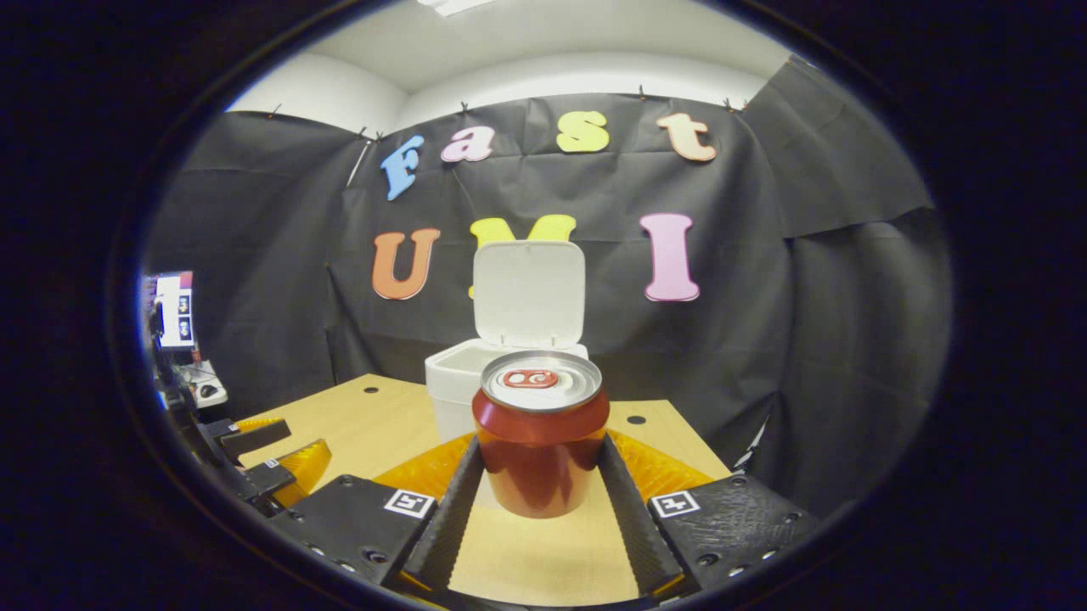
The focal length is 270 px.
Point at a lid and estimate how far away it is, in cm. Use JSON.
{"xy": [526, 270], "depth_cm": 44.9}
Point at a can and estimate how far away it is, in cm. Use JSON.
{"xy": [541, 408], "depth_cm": 9.7}
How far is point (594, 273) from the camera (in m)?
0.80
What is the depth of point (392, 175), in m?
0.93
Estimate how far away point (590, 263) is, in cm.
80.3
